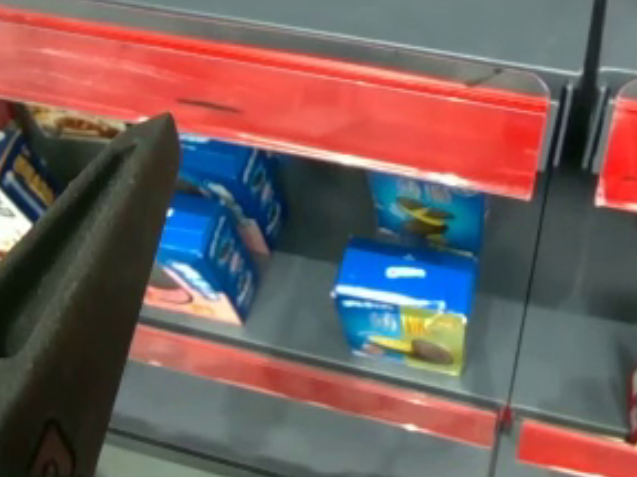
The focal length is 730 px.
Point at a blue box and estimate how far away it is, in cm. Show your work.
Location: (405, 285)
Opposite edges: (332, 293), (468, 315)
Apparent size = sqrt((468 - 332)^2 + (315 - 293)^2) = 138 px
Physical size: about 9.7 cm
Depth = focal length * physical size / apparent size = 730 * 9.7 / 138 = 51.3 cm
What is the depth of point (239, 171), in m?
0.568
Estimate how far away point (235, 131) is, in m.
0.291
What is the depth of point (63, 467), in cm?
8.1
